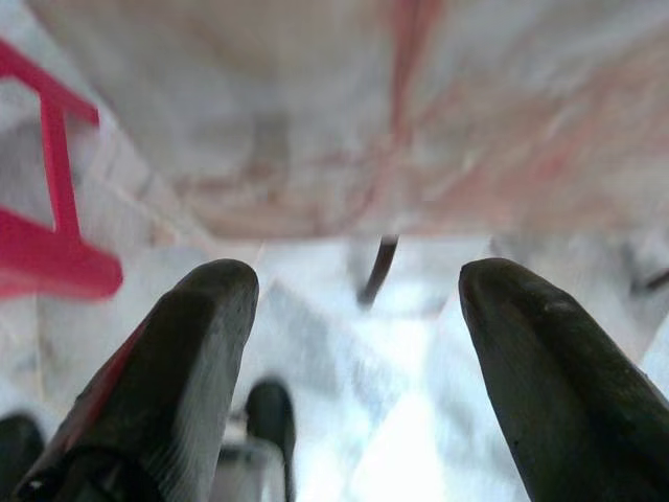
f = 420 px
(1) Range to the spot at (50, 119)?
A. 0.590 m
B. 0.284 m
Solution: A.
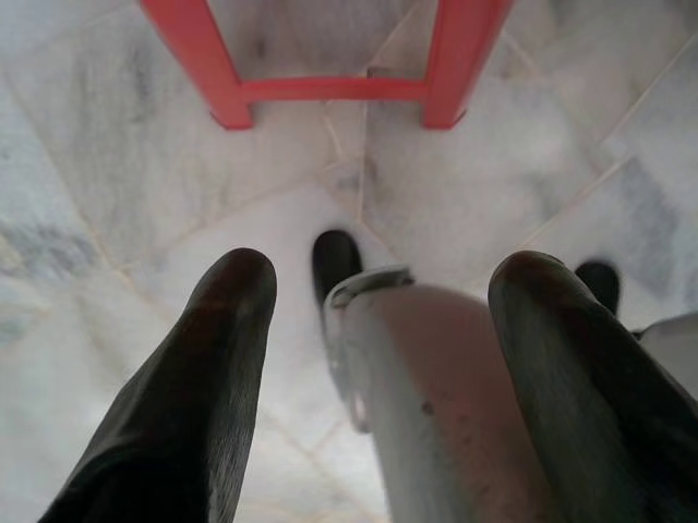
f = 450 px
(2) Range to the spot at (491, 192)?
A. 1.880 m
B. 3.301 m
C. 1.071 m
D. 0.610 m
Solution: D.
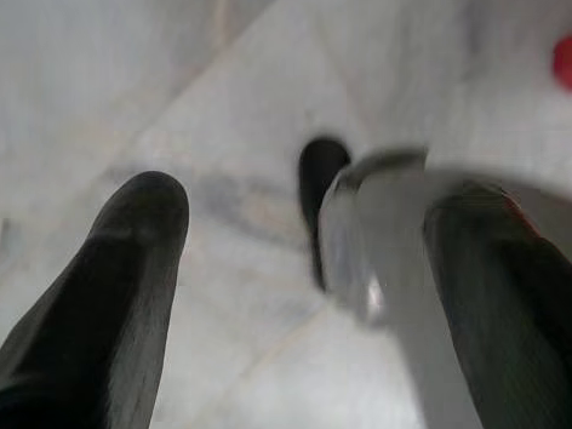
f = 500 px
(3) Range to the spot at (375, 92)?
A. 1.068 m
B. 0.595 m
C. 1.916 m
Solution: B.
